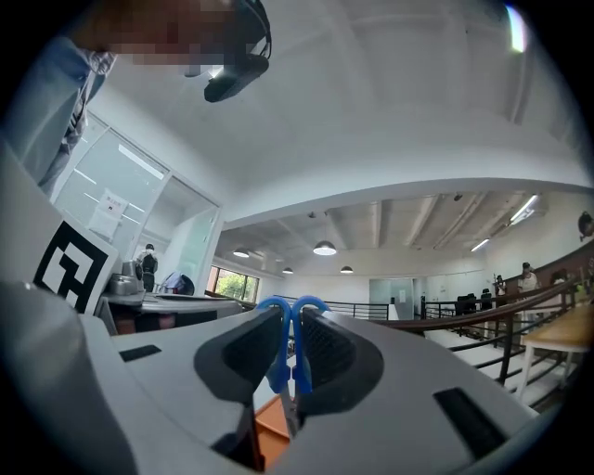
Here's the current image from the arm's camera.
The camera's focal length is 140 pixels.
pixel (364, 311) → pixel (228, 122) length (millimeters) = 7602
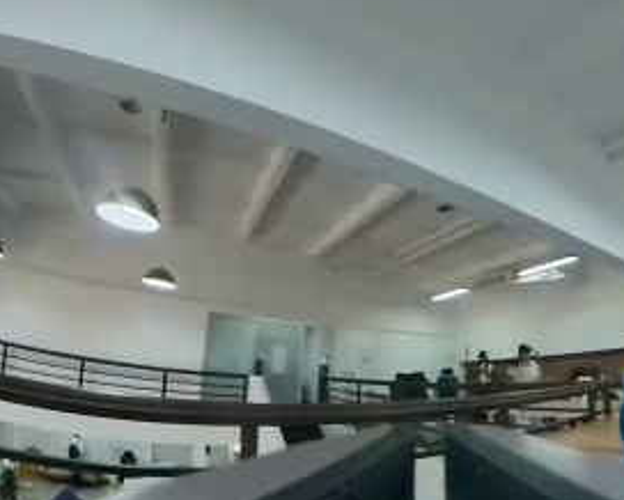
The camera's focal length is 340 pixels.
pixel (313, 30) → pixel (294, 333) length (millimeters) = 6392
